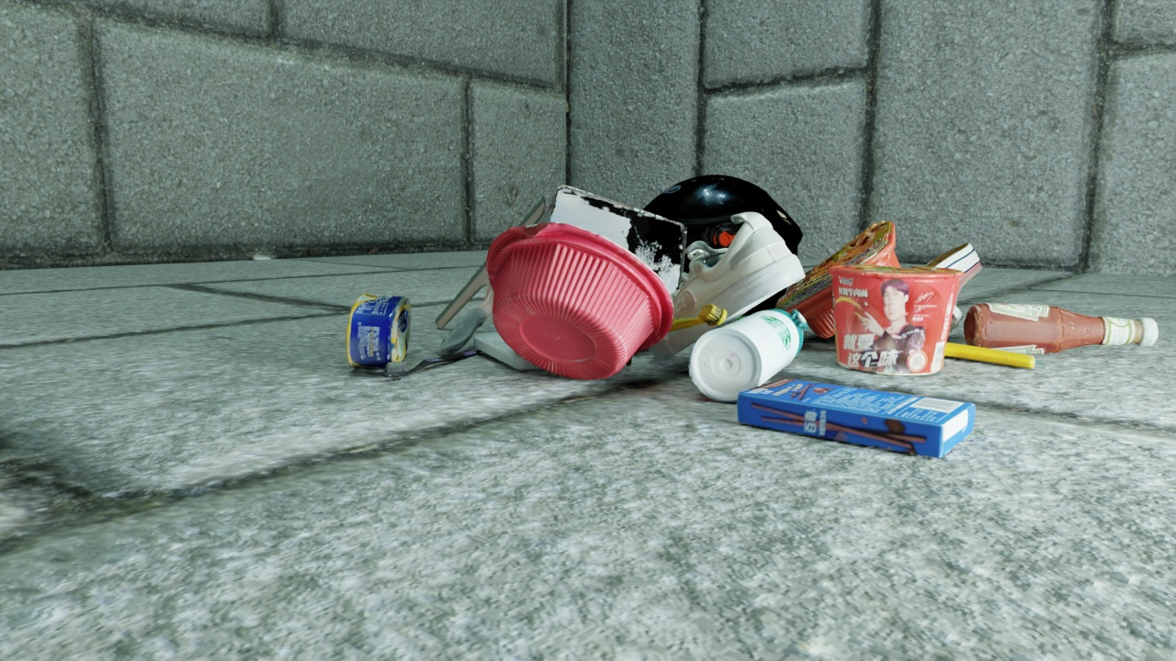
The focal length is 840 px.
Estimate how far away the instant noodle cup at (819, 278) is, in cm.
107.9
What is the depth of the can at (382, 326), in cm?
90.6
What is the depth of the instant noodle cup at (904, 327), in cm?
91.1
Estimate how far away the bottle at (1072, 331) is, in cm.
101.3
